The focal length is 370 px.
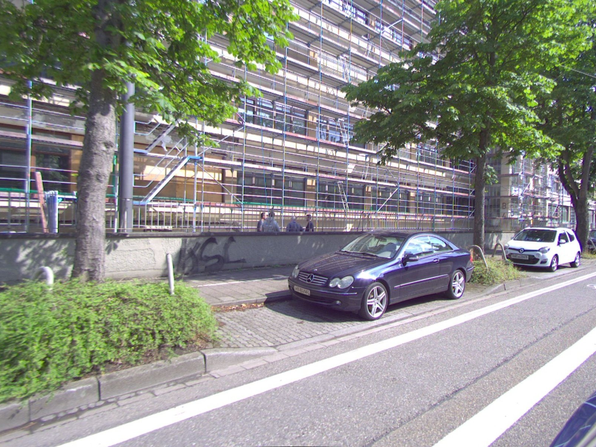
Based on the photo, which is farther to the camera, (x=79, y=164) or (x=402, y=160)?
(x=402, y=160)

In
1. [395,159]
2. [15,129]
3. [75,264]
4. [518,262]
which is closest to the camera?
[75,264]

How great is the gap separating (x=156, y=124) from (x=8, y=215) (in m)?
10.7

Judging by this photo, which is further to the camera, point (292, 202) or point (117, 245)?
point (292, 202)

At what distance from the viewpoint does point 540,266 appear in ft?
42.0

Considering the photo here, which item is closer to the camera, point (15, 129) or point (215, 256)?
point (215, 256)

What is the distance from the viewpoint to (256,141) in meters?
20.9

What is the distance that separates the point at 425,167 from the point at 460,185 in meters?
6.34

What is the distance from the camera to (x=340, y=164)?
82.8 ft

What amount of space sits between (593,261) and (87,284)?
18.4 metres

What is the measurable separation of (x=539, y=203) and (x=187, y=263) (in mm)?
44269

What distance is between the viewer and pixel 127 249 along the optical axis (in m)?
8.06

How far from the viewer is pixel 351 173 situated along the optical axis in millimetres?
25770

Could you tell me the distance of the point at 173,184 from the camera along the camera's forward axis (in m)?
18.1

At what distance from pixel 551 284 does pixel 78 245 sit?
11360 mm

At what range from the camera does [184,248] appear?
29.2ft

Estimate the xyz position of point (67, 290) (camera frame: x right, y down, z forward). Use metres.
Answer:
(-4.27, 1.20, 6.87)

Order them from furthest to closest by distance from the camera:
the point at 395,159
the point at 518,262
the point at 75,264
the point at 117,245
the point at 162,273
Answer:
the point at 395,159 → the point at 518,262 → the point at 162,273 → the point at 117,245 → the point at 75,264

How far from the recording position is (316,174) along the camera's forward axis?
21869 mm

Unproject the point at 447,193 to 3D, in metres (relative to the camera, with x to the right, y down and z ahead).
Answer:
(13.40, -2.63, 32.98)

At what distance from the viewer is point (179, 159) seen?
17038 mm

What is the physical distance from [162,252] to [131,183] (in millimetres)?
9710

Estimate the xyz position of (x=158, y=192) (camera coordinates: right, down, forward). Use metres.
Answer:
(-6.67, -1.42, 17.63)
